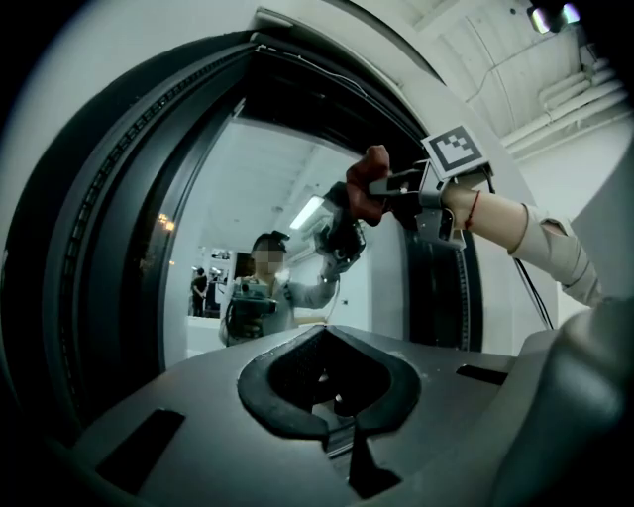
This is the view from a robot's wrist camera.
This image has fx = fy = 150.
> What distance separates the spot at pixel (313, 339) from the camera?
about 90 mm
> How much distance separates the camera from the spot at pixel (257, 181)?
about 2086 mm
> How far is the spot at pixel (348, 177) from me, looking through this camera?
about 270 mm
> Camera-to-spot at pixel (438, 148) range?
about 133 mm
